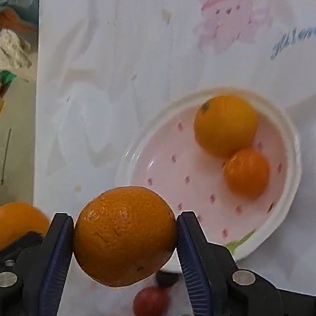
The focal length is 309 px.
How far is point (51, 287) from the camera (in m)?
0.080
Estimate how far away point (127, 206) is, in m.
0.113
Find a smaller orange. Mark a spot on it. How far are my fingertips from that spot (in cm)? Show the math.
Where the fingertips would meet: at (127, 227), depth ≈ 12.9 cm
Smaller orange: at (124, 243), depth ≈ 10.7 cm
Forward = object depth − fingertip depth = 10.7 − 12.9 = -2.2 cm
Right of the fingertips ≈ -0.1 cm
Down from the fingertips ≈ 0.0 cm
Distance = √(forward² + right² + down²) = √((-2.2)² + (-0.1)² + 0.0²) = 2.2 cm
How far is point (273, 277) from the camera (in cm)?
20.9
